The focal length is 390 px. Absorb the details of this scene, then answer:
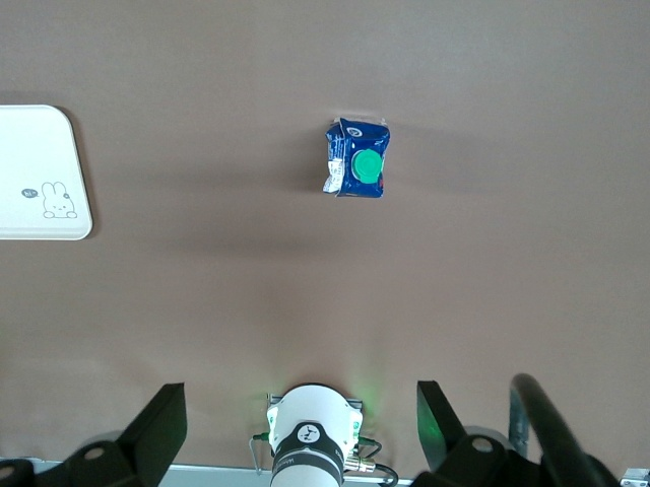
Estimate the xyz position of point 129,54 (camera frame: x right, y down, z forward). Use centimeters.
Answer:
(-29.3, -28.3, 57.7)

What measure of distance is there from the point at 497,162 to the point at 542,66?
0.143 metres

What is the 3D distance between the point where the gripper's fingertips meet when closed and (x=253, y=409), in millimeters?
700

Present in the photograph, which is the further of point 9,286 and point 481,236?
point 9,286

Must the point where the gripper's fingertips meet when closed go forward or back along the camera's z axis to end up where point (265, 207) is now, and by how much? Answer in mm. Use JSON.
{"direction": "forward", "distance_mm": 482}

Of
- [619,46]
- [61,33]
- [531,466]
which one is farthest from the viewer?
[61,33]

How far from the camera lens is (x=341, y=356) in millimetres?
736

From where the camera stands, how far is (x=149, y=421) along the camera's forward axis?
0.391 feet

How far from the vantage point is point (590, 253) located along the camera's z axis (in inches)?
25.11

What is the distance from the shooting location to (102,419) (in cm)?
82.8

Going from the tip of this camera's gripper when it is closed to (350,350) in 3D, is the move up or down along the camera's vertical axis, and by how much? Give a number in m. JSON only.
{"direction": "down", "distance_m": 0.136}

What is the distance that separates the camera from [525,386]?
138 millimetres

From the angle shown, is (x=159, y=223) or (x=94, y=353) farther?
(x=94, y=353)

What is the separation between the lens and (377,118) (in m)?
0.588

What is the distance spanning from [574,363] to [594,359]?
3.5 cm

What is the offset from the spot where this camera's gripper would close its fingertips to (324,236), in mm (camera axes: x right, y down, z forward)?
(6, -73, 493)

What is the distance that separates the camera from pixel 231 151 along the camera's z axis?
618mm

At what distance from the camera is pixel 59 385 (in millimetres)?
803

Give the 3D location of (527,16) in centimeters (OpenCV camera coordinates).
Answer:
(27.3, -31.2, 53.1)

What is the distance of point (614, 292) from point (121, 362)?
0.915m

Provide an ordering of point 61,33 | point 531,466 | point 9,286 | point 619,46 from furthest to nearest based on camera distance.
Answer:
point 9,286 > point 61,33 > point 619,46 > point 531,466

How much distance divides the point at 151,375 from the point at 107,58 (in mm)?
576

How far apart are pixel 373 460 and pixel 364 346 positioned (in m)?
0.279

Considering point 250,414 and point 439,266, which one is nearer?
point 439,266

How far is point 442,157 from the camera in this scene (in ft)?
1.973

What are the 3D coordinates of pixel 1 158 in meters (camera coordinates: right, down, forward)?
(-0.534, -0.142, 0.638)

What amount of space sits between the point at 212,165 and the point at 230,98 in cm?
10.7
